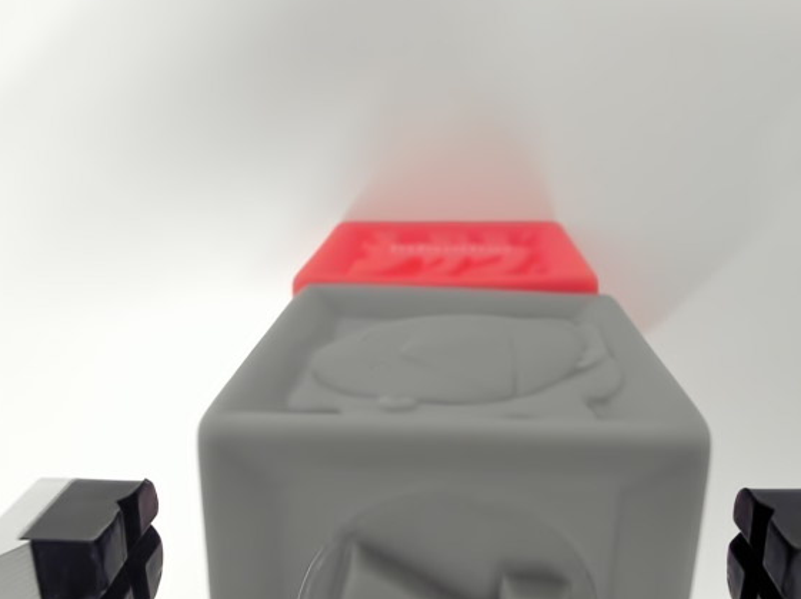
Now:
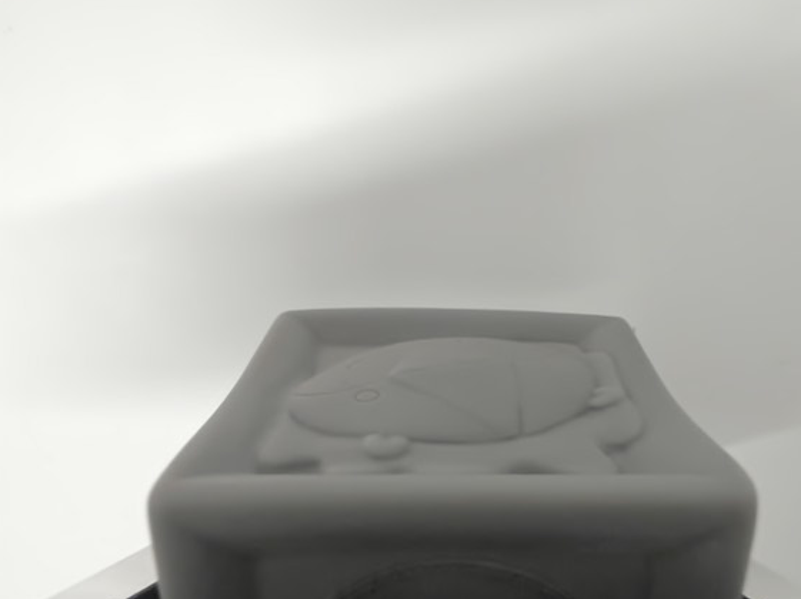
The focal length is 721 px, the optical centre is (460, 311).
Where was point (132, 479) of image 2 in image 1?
out of view
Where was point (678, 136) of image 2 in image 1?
out of view
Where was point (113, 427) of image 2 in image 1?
out of view
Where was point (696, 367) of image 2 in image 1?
out of view
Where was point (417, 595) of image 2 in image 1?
moved
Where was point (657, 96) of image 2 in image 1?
out of view
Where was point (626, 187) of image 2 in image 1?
out of view
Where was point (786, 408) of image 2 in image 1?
out of view
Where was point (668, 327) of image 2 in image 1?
out of view
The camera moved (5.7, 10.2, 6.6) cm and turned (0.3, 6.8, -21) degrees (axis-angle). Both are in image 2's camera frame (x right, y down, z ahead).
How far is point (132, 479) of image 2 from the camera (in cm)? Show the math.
Match in image 1: out of view, so can't triangulate
Depth by eye ≈ 15.9 cm
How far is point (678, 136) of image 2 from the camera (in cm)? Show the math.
Match in image 1: out of view, so can't triangulate
Depth by eye ≈ 13.7 cm
